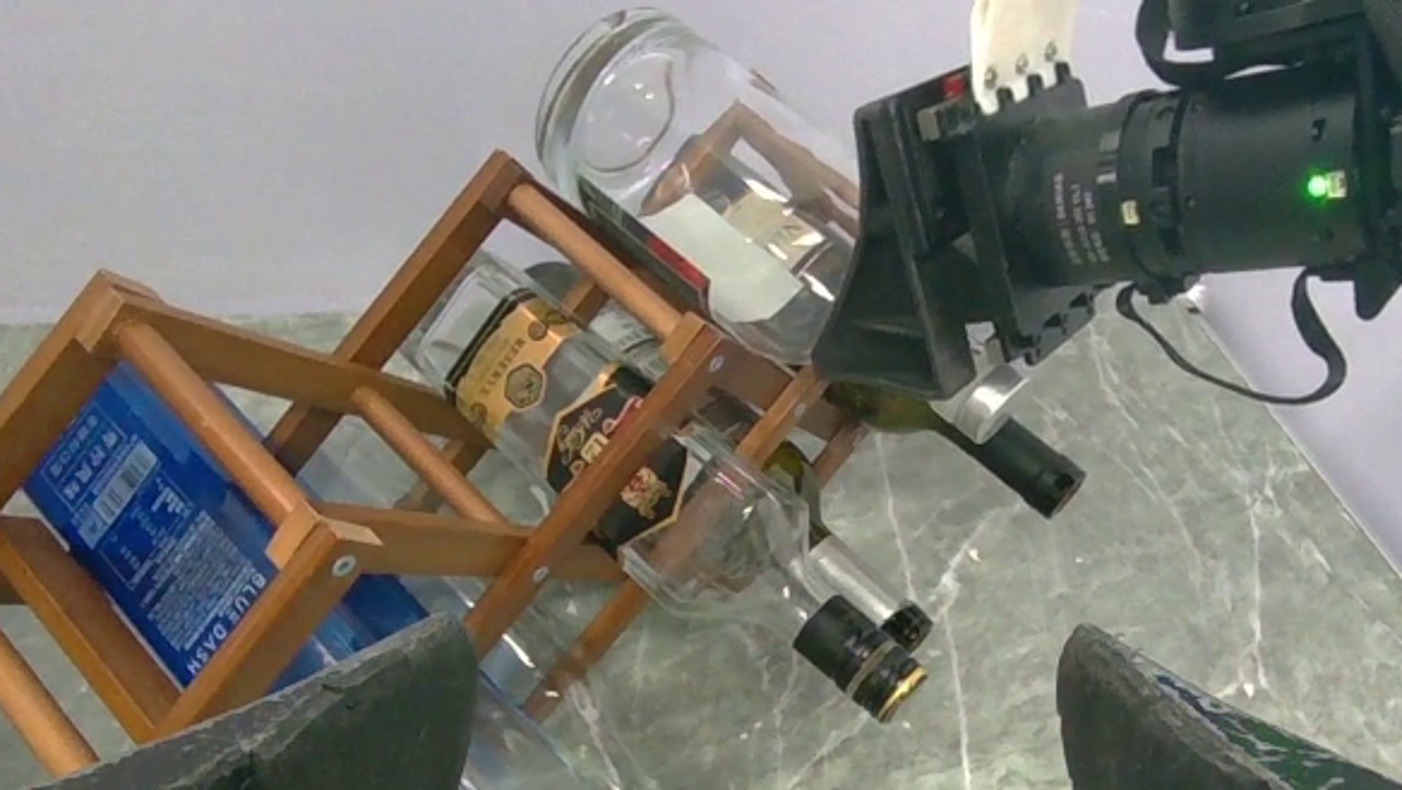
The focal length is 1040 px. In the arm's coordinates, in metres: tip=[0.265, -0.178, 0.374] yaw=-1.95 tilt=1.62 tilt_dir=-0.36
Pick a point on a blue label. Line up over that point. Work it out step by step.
Blue label: at (154, 522)
Going straight down, the gripper lands: below the image
Gap right in the image ≈ -0.172 m
Gap up in the image ≈ 0.148 m
Image right, in the arm's axes = (cos(yaw), sin(yaw)) = (cos(-1.95), sin(-1.95)) = (-0.370, -0.929)
Image up, in the arm's axes = (-sin(yaw), cos(yaw)) = (0.929, -0.370)
Move = gap right × image right + gap up × image up = -0.172 × (-0.370, -0.929) + 0.148 × (0.929, -0.370) = (0.201, 0.105) m
New position = tip + move = (0.265, -0.178) + (0.201, 0.105) = (0.466, -0.073) m
Distance to move = √(0.201² + 0.105²) = 0.227 m
Lined up before moving (within 0.02 m)? 0.227 ≥ 0.02, so no
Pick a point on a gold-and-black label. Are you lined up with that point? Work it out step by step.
Gold-and-black label: at (596, 433)
Going straight down, the gripper lands: below the image
Gap right in the image ≈ -0.031 m
Gap up in the image ≈ 0.224 m
Image right, in the arm's axes = (cos(yaw), sin(yaw)) = (cos(-1.95), sin(-1.95)) = (-0.370, -0.929)
Image up, in the arm's axes = (-sin(yaw), cos(yaw)) = (0.929, -0.370)
Move = gap right × image right + gap up × image up = -0.031 × (-0.370, -0.929) + 0.224 × (0.929, -0.370) = (0.220, -0.054) m
New position = tip + move = (0.265, -0.178) + (0.220, -0.054) = (0.485, -0.232) m
Distance to move = √(0.220² + (-0.054)²) = 0.227 m
Lined up (within 0.02 m)? 0.227 ≥ 0.02, so no
